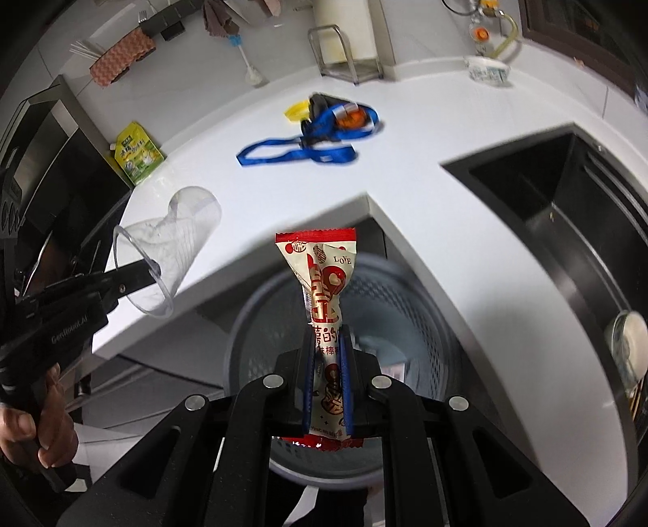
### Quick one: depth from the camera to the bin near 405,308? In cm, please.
30.9

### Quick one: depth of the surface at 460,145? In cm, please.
25.7

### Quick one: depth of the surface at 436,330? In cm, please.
24.1

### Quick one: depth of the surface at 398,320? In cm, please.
35.8

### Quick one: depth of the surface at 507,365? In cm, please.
13.5

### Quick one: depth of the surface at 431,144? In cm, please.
27.0

